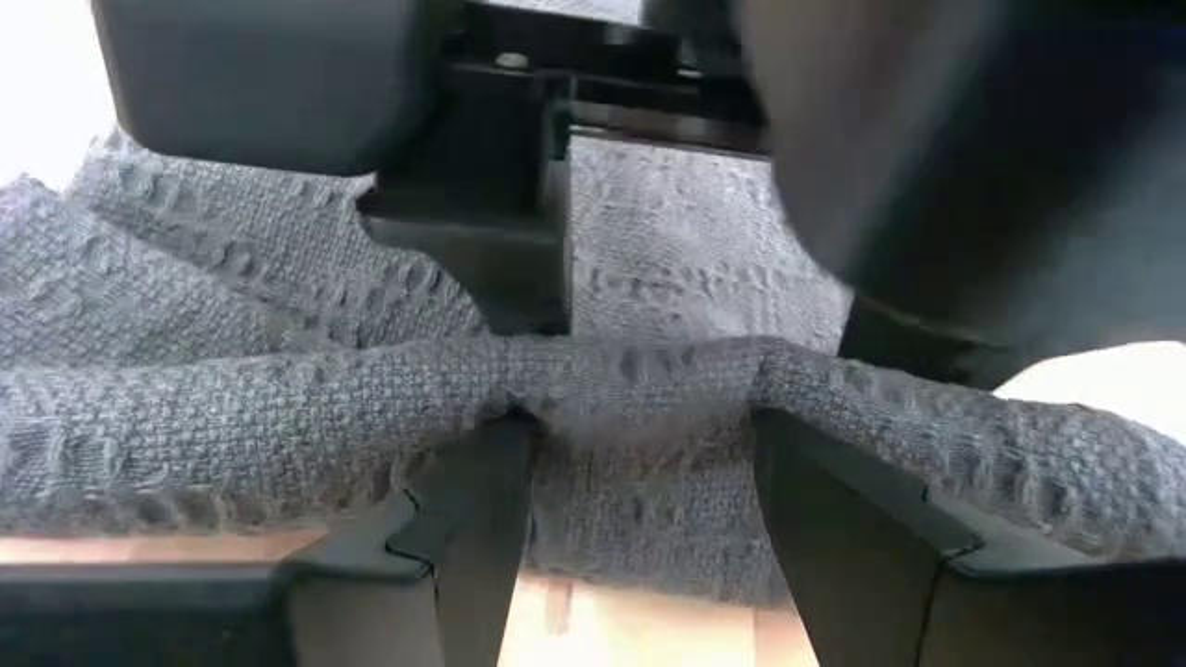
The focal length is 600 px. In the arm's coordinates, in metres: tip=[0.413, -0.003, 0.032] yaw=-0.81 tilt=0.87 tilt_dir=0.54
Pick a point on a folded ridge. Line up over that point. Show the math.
Folded ridge: pixel (630, 380)
Where the gripper would land: (651, 437)
Offset right in the picture ≈ -0.006 m
Offset up in the picture ≈ 0.008 m
Picture right, in the arm's axes = (cos(yaw), sin(yaw)) = (cos(-0.81), sin(-0.81)) = (0.689, -0.724)
Picture up, in the arm's axes = (-sin(yaw), cos(yaw)) = (0.724, 0.689)
Move = offset right × picture right + offset up × picture up = -0.006 × (0.689, -0.724) + 0.008 × (0.724, 0.689) = (0.002, 0.010) m
Goal = tip + move = (0.413, -0.003) + (0.002, 0.010) = (0.415, 0.007) m
Distance to move = √(0.002² + 0.010²) = 0.010 m
Lined up already (within 0.02 m)? 0.010 < 0.02, so yes
